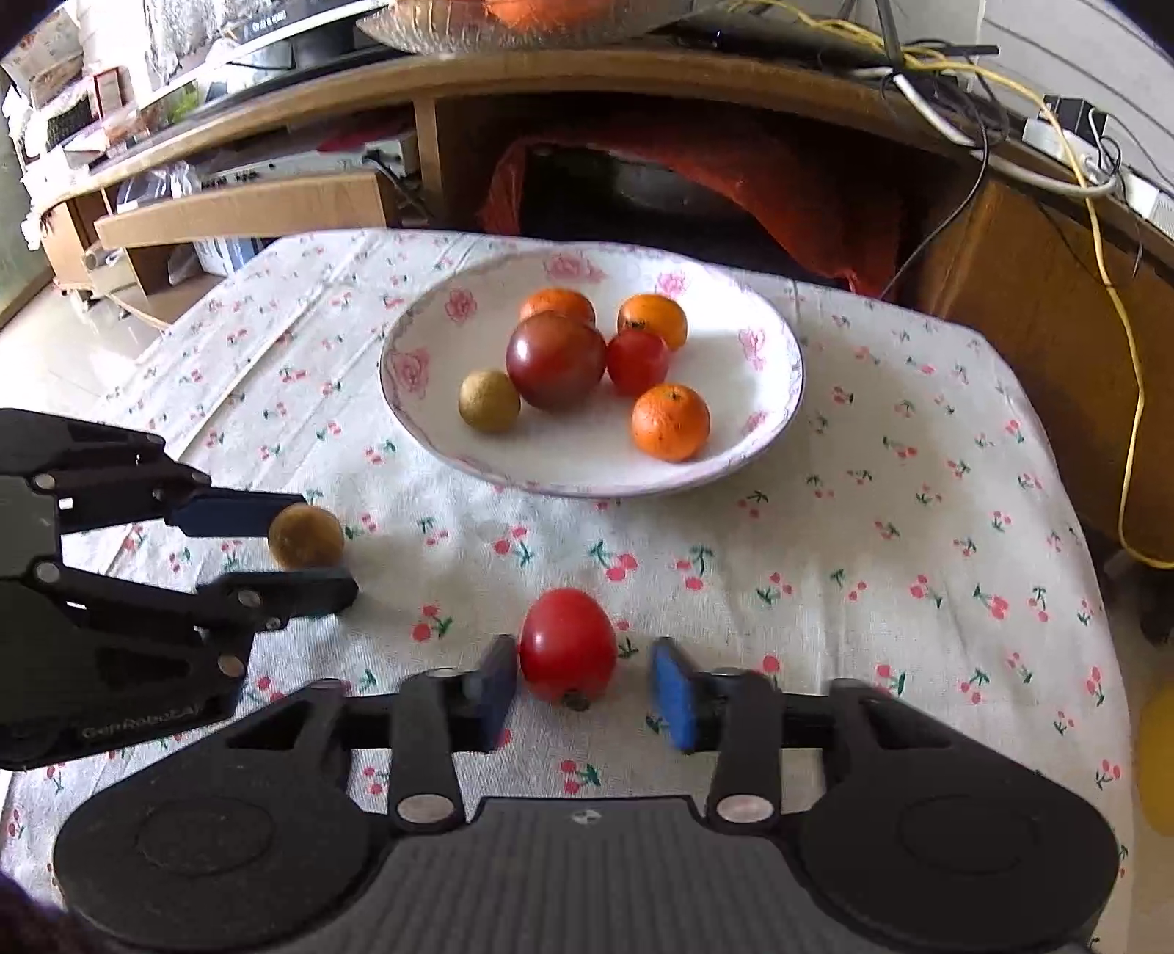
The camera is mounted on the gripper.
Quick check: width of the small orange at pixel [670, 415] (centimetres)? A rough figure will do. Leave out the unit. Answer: 3
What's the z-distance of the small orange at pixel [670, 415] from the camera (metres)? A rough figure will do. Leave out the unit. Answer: 0.19
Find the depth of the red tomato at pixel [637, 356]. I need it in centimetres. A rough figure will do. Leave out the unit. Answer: 22
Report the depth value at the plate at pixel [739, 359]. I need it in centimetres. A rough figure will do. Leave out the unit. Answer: 24
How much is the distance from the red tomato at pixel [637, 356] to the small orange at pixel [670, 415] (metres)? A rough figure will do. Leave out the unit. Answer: 0.04
